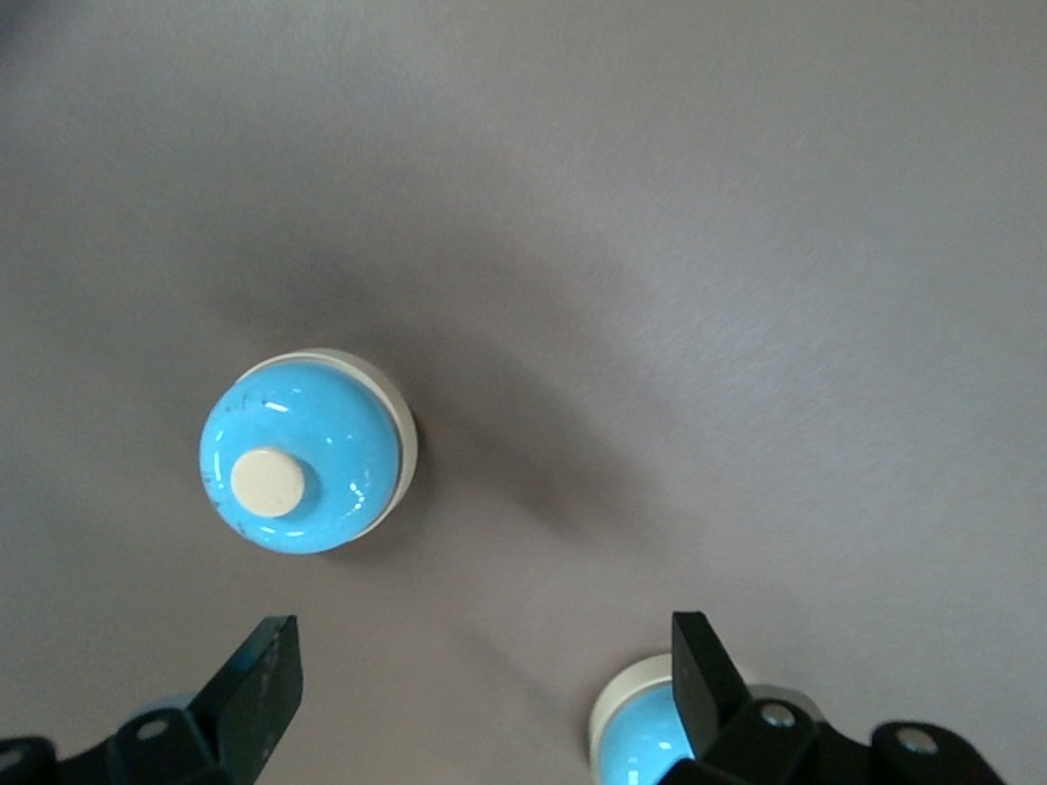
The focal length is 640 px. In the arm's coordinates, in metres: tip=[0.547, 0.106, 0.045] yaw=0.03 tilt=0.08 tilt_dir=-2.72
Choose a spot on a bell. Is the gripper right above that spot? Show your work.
Bell: pixel (303, 453)
Where the gripper would land: (504, 549)
Offset right in the picture ≈ -0.051 m
Offset up in the picture ≈ 0.043 m
Picture right, in the arm's axes = (cos(yaw), sin(yaw)) = (cos(0.03), sin(0.03)) = (1.000, 0.030)
Picture up, in the arm's axes = (-sin(yaw), cos(yaw)) = (-0.030, 1.000)
Move = offset right · picture right + offset up · picture up = -0.051 · (1.000, 0.030) + 0.043 · (-0.030, 1.000) = (-0.052, 0.041) m
Goal = tip + move = (0.547, 0.106) + (-0.052, 0.041) = (0.495, 0.147) m
Distance to move = √((-0.052)² + 0.041²) = 0.066 m
Lined up (within 0.02 m)? 0.066 ≥ 0.02, so no
